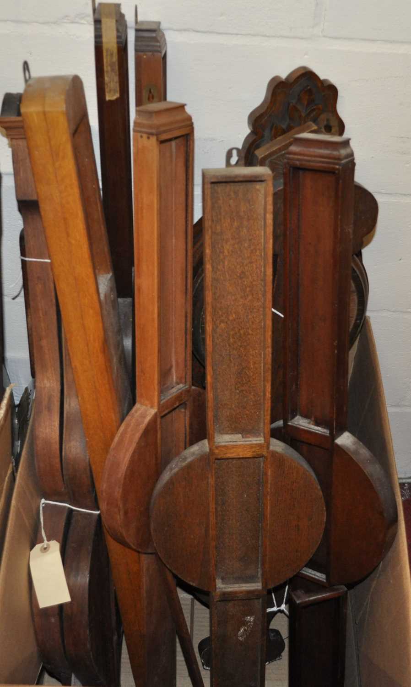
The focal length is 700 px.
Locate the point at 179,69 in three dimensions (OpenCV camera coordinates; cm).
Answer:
(-4, -43, 110)

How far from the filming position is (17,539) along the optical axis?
3.13 ft

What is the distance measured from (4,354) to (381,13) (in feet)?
2.91

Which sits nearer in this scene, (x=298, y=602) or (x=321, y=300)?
(x=321, y=300)

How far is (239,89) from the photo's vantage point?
1.12 m

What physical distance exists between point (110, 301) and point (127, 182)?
0.25 m

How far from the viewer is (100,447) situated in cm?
90

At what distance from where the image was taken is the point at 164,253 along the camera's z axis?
799 millimetres

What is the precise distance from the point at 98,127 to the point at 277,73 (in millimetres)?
298

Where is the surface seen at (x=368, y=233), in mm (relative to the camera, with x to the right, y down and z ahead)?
(243, -165, 1046)

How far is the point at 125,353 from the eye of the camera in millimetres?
1057

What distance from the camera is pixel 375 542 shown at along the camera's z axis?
91cm

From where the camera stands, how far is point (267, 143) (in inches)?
41.2

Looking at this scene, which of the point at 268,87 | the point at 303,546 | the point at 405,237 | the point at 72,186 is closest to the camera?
the point at 72,186

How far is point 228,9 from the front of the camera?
3.50 ft

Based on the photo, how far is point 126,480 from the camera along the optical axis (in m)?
0.82

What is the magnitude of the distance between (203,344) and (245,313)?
0.33 metres

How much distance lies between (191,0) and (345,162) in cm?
49

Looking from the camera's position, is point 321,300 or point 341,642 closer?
point 321,300

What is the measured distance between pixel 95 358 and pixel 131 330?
0.27 m

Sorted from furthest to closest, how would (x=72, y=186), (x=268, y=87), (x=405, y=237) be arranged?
(x=405, y=237) > (x=268, y=87) > (x=72, y=186)

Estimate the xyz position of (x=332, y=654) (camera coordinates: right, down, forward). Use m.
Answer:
(0.20, 0.49, 1.09)

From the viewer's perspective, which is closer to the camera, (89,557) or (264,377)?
(264,377)
